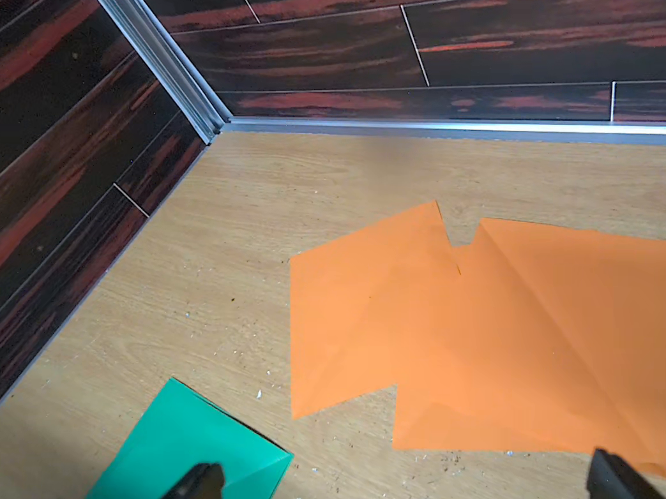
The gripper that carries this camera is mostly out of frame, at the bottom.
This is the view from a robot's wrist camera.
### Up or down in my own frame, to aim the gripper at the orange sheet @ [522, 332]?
down

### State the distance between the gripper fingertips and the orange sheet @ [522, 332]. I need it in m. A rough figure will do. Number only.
0.31

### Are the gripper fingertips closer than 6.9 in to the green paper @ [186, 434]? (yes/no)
no

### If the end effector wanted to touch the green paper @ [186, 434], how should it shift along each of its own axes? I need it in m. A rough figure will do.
0.21 to the left, 0.27 down, 0.24 forward

